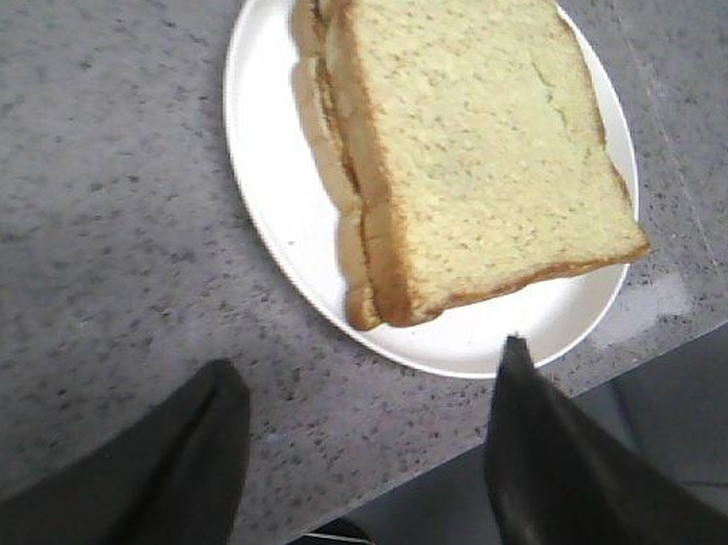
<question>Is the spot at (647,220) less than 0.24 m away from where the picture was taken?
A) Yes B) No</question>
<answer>B) No</answer>
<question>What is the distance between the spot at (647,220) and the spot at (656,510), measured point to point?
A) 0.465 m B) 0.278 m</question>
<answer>B) 0.278 m</answer>
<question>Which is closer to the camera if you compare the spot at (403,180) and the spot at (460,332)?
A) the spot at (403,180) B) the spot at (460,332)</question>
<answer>A) the spot at (403,180)</answer>
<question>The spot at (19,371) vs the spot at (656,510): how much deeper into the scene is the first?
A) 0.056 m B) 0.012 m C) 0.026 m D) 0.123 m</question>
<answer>D) 0.123 m</answer>
